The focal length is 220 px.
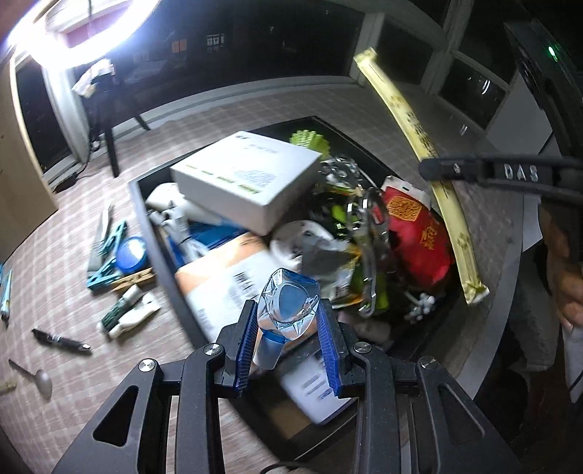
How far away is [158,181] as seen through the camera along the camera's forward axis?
25.5 cm

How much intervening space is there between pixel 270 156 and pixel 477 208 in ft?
1.647

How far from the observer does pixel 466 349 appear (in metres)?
0.217

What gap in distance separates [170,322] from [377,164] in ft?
1.153

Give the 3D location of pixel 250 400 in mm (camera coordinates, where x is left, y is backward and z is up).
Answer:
(33, -154, -131)

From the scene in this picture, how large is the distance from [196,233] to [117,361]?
17.5cm

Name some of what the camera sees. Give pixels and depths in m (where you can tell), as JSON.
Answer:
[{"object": "black pen", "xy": [60, 341]}, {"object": "red packet", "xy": [418, 233], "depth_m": 0.203}, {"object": "blue cap", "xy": [286, 313], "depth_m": 0.114}, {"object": "white cardboard box", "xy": [244, 179], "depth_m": 0.201}, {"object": "metal spoon", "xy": [38, 375]}]

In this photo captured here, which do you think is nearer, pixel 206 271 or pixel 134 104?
pixel 206 271

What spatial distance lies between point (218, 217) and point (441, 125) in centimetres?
87.2

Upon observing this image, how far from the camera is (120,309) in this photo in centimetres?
18.4

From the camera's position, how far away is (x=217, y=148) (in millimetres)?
227

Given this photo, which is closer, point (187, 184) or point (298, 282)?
point (298, 282)

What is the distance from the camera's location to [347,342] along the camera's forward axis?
0.268ft

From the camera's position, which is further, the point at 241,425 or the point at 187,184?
the point at 187,184

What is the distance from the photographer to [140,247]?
0.225 metres

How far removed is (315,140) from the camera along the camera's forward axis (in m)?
0.299

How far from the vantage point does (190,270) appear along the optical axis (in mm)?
184

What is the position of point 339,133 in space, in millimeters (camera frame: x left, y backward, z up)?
(-85, -336, 187)
